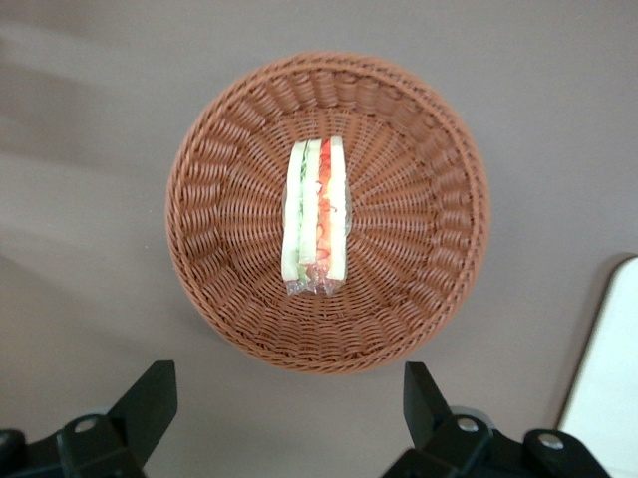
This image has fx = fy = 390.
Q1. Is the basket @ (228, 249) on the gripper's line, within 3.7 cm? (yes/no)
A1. No.

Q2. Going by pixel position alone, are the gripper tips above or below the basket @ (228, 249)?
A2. Below.

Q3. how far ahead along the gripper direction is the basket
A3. 23.9 cm.

